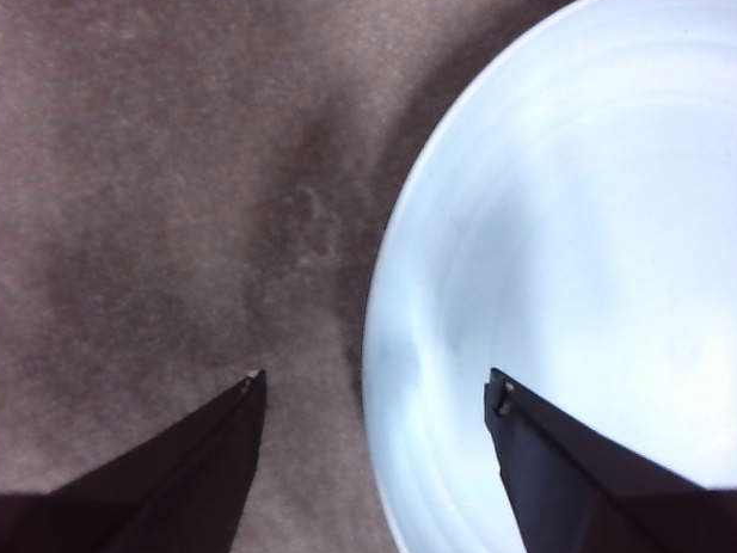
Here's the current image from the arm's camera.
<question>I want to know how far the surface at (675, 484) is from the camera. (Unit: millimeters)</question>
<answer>78 millimeters</answer>
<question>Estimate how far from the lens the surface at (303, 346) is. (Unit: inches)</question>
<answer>5.9 inches</answer>
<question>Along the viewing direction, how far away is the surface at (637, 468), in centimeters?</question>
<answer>8.5 centimeters</answer>
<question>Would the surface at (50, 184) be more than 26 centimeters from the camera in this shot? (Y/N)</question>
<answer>N</answer>
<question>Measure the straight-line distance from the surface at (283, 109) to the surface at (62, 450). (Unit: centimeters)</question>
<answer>10.7 centimeters</answer>
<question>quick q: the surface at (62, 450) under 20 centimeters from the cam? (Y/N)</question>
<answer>Y</answer>
